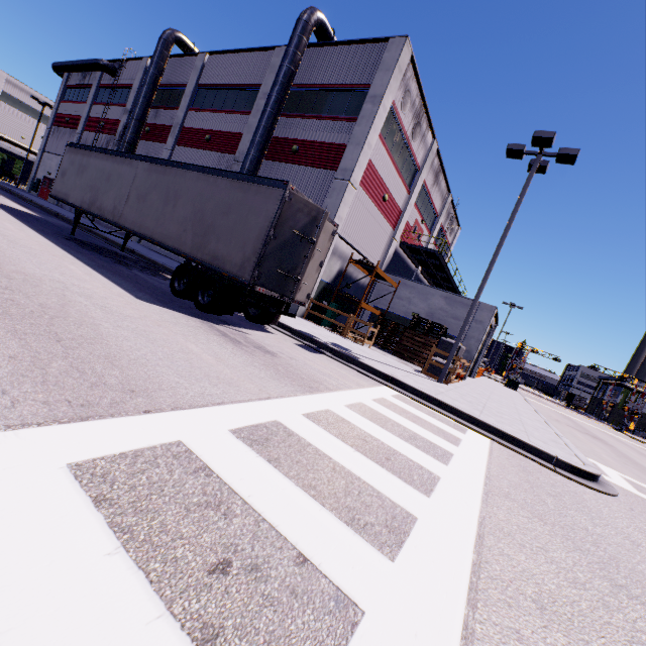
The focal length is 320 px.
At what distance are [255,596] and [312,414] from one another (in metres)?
2.98

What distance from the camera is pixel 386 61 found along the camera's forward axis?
53.6 ft

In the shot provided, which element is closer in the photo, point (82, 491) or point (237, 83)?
point (82, 491)

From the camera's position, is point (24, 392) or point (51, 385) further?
point (51, 385)

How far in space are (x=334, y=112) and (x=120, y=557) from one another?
2075 cm

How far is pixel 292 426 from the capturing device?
4012 mm

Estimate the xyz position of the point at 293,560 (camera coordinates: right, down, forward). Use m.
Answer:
(-0.19, 1.50, 2.04)

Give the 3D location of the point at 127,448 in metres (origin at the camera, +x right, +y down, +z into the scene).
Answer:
(-1.48, 0.95, 2.44)

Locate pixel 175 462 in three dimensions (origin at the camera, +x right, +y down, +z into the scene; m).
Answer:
(-1.14, 1.08, 2.50)

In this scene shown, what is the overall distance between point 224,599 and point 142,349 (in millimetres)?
3663

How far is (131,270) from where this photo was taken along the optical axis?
37.9 ft

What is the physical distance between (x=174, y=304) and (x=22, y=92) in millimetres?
70637

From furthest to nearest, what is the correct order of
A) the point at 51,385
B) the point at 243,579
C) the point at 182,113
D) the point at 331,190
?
the point at 182,113, the point at 331,190, the point at 51,385, the point at 243,579

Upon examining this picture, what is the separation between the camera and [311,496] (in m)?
2.78

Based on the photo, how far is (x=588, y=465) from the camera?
315 inches

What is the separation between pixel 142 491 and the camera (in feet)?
6.91

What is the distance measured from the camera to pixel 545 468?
7164 mm

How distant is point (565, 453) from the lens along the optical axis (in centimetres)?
853

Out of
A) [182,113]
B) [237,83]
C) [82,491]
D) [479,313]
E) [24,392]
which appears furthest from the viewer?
[182,113]

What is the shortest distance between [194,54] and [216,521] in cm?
3249

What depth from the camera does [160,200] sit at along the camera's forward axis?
35.9ft

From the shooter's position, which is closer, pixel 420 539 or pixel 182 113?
pixel 420 539

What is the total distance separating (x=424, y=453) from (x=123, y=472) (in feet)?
13.6
